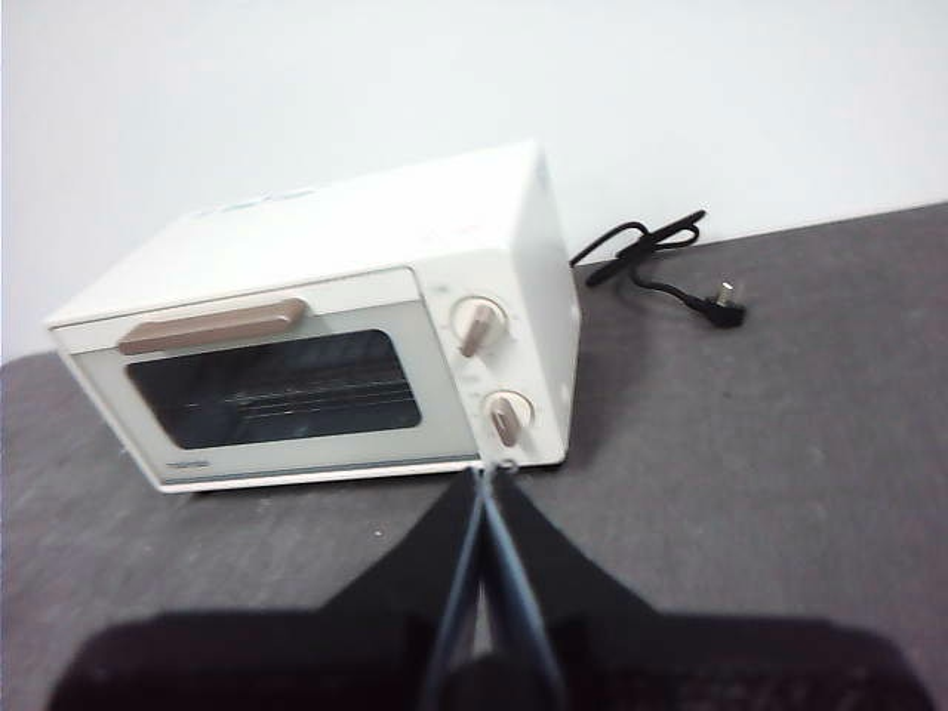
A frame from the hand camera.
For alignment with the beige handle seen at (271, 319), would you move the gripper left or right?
Left, I think.
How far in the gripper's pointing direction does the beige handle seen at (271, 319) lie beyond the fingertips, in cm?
About 29.0cm along the axis.
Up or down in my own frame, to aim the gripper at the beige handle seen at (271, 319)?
The gripper should go down.
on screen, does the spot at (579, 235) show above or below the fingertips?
The spot at (579, 235) appears above the fingertips in the picture.
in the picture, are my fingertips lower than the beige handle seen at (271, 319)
Yes.
